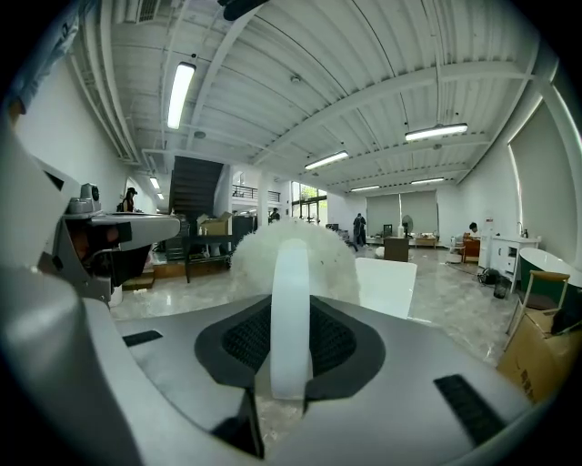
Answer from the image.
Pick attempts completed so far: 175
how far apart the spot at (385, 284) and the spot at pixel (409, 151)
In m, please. approx. 3.41 m
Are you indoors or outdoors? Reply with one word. Indoors
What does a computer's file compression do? It encodes data so that it takes up less storage space.
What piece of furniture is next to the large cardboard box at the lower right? A chair is next to the large cardboard box.
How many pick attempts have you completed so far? I have completed 175 pick attempts so far.
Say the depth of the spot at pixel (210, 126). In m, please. approx. 2.06 m
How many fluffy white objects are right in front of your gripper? Just one
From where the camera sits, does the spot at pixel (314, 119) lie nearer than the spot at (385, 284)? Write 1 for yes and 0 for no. 0
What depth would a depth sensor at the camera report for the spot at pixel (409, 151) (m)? approx. 2.43 m
